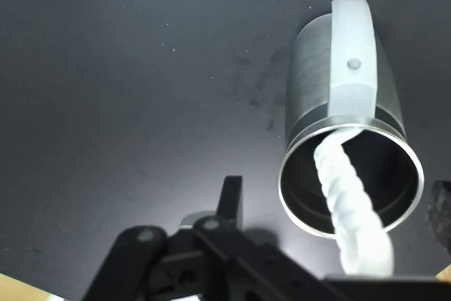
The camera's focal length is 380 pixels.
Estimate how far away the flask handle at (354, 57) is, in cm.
21.5
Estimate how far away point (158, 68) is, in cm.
45.4
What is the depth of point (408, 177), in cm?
24.7
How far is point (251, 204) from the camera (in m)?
0.55
